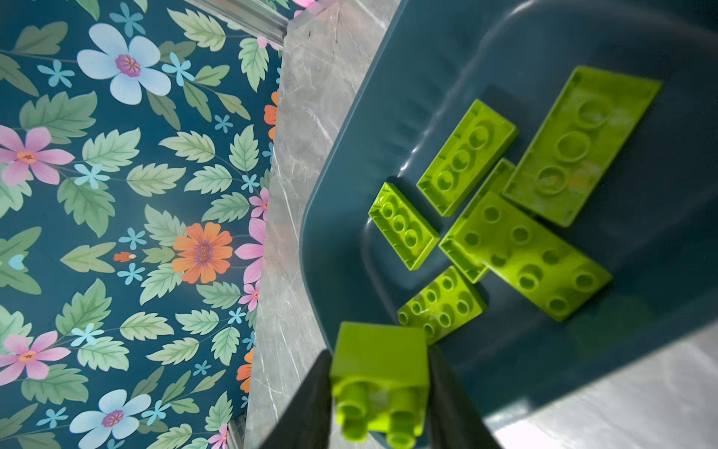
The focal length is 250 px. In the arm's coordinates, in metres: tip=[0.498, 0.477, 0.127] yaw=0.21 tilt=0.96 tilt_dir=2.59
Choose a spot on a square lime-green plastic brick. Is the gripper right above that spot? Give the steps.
Square lime-green plastic brick: at (380, 373)
Spot straight below the gripper: (476, 317)
Gap right in the picture ≈ 0.015 m, ignoring height (the point only appears left of the landing spot because of the viewpoint)
Gap up in the picture ≈ 0.002 m
Picture right, in the arm's axes = (cos(yaw), sin(yaw)) = (cos(0.21), sin(0.21)) = (0.978, 0.208)
Picture up, in the arm's axes = (-sin(yaw), cos(yaw)) = (-0.208, 0.978)
Move = gap right * picture right + gap up * picture up = 0.015 * (0.978, 0.208) + 0.002 * (-0.208, 0.978) = (0.014, 0.005) m
Goal = tip + move = (0.498, 0.477) + (0.014, 0.005) = (0.512, 0.482) m
Distance to move = sqrt(0.014^2 + 0.005^2) = 0.015 m
Lined up (within 0.02 m)? 0.015 < 0.02, so yes
